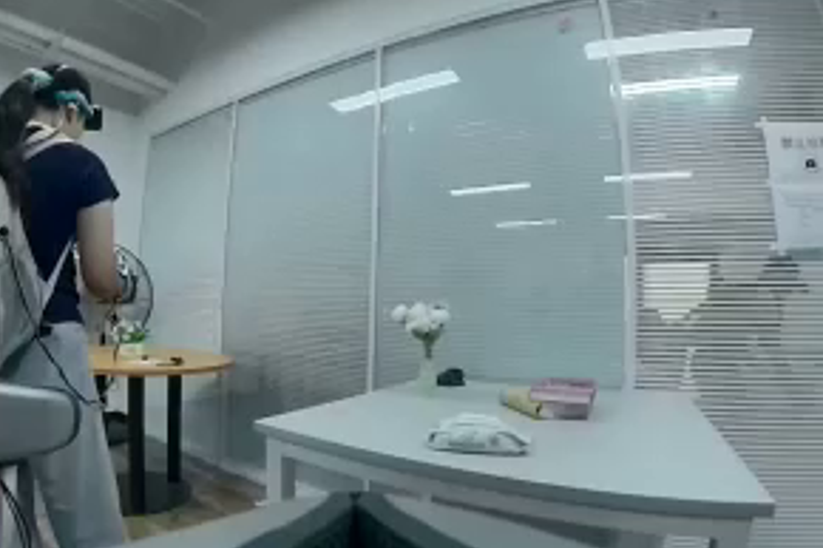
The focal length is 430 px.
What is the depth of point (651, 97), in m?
1.390
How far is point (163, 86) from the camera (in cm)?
324.4
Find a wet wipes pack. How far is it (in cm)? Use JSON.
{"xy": [478, 441], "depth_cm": 77.6}
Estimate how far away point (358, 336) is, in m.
2.065
